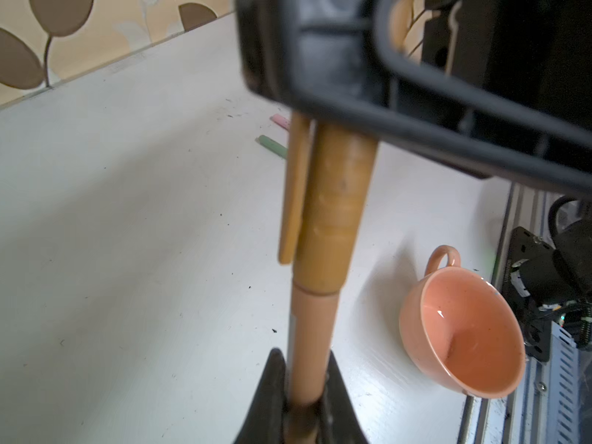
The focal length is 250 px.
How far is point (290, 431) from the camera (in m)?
0.075
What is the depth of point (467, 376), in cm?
27.0
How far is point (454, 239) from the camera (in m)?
0.399
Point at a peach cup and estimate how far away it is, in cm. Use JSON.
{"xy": [413, 319], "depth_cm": 25.9}
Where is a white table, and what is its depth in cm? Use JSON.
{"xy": [100, 230], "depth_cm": 29.8}
